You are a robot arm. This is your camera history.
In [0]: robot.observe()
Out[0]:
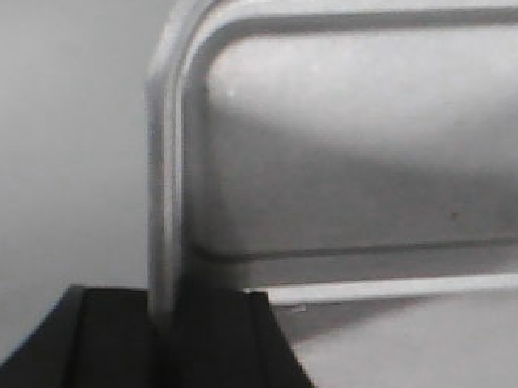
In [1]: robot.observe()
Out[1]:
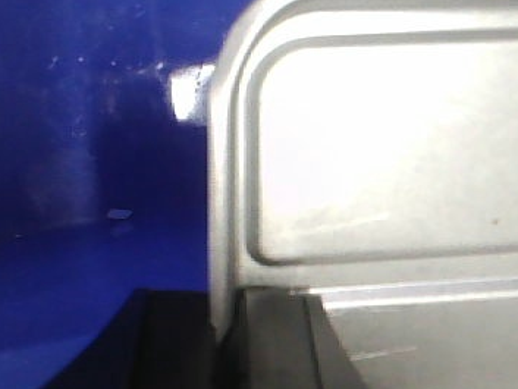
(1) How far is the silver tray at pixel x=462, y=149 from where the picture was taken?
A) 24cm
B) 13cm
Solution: B
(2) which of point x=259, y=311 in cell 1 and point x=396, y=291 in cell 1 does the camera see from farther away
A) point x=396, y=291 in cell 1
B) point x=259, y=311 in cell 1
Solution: A
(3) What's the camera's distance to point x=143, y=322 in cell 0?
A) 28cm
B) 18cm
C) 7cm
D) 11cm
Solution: D
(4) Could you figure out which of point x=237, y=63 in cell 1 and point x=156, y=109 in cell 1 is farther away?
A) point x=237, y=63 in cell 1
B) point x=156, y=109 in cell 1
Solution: B
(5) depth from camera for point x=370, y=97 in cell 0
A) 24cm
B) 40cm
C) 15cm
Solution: C
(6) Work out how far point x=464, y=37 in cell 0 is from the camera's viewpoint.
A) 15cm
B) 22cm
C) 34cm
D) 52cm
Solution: A
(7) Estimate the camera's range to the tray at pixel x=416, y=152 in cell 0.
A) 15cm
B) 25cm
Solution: A
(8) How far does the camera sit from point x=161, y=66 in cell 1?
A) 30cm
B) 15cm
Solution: A
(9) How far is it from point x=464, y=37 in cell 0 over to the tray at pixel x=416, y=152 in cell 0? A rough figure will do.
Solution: 2cm.
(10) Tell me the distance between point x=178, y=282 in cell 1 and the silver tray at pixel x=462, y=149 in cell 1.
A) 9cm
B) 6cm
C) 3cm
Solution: A
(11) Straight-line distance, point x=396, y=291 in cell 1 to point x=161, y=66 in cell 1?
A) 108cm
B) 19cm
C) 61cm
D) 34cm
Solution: B
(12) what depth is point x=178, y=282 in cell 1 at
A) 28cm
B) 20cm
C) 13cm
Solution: B
